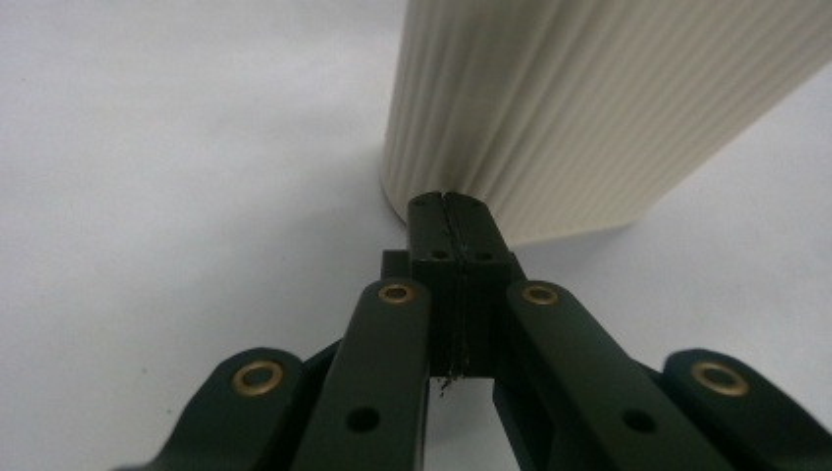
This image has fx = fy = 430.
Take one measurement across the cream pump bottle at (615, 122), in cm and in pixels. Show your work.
Actual size ≈ 9.1 cm
Opposite edges: (387, 122), (752, 122)
Size in pixels = 752 - 387 = 365 px
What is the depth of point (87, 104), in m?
0.13
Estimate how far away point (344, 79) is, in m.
0.16
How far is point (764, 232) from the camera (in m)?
0.16
